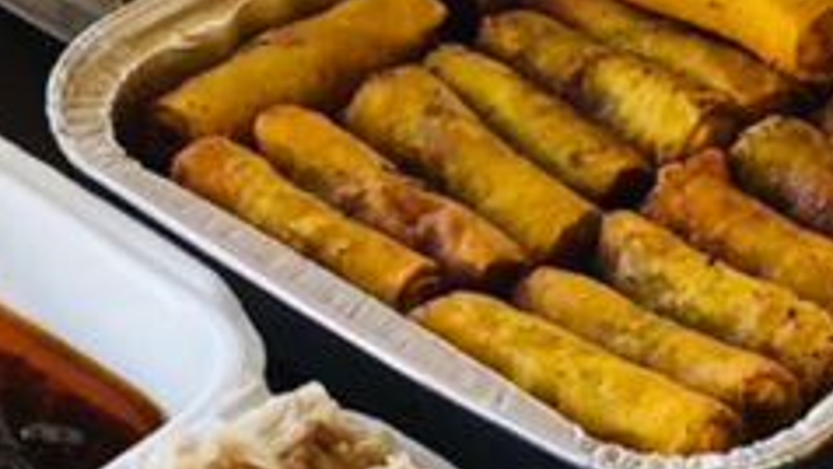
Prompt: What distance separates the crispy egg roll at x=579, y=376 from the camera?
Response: about 97 centimeters

